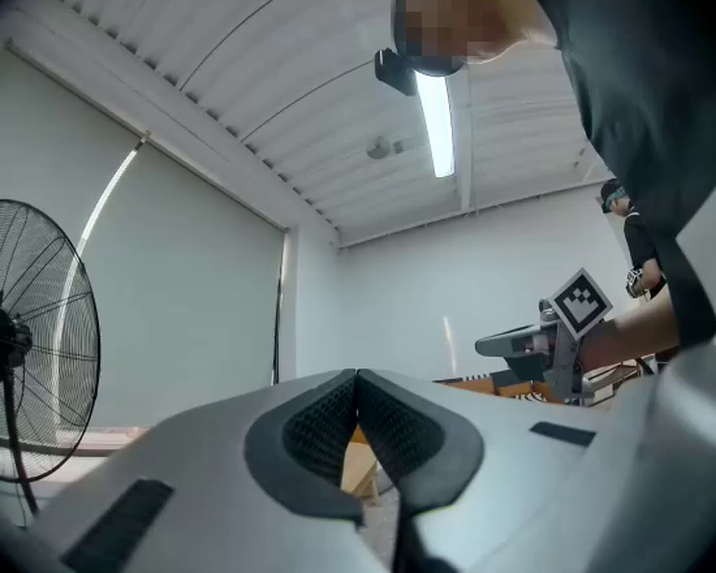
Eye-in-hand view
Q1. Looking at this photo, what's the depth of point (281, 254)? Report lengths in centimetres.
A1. 208.6

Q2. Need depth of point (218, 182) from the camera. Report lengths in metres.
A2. 1.365

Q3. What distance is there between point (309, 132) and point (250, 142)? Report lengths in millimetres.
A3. 574

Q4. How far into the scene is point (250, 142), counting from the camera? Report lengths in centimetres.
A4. 142.6

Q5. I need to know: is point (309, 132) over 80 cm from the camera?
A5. yes

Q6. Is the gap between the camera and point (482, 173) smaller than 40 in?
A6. no

